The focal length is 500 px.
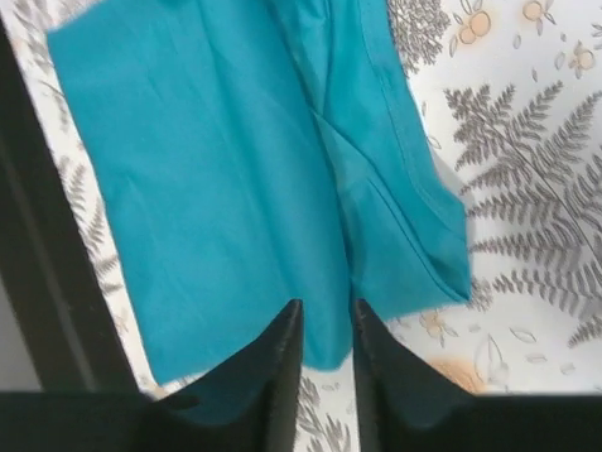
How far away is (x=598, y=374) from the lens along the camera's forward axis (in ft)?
0.746

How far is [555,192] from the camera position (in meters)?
0.230

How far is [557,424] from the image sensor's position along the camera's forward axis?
31mm

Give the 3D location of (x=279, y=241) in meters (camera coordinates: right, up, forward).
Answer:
(-0.011, -0.009, 0.266)

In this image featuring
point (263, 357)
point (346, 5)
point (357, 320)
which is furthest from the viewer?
point (346, 5)

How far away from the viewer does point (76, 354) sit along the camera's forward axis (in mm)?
423

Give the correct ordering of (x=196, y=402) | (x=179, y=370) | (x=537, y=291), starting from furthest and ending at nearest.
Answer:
(x=179, y=370), (x=537, y=291), (x=196, y=402)

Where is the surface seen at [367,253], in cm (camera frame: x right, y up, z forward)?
(3.7, -1.5, 27.0)

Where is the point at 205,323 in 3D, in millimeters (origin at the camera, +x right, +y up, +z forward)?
(-58, -59, 301)

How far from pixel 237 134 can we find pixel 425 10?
0.384 feet

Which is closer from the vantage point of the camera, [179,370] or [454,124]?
[454,124]

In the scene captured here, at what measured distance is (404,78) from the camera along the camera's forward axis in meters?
0.259

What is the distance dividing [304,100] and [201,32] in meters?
0.069

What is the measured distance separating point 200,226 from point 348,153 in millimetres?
99

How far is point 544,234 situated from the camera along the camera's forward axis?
0.768 ft

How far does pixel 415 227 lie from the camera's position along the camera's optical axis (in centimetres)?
25.7

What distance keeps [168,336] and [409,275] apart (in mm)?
156

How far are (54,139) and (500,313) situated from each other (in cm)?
35.4

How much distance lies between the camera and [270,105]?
25.9 centimetres

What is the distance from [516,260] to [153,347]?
0.224 metres

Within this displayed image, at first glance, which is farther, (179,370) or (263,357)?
(179,370)

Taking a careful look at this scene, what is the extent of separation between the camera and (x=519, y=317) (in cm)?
24.3
